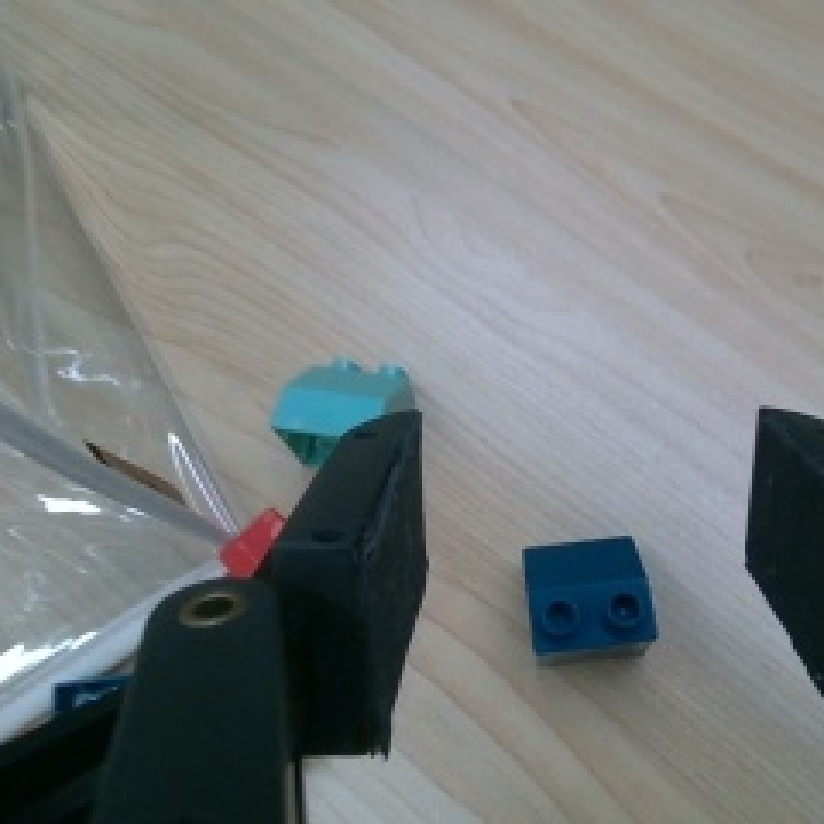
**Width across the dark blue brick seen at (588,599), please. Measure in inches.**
1.2 in

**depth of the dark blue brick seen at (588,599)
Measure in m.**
0.191 m

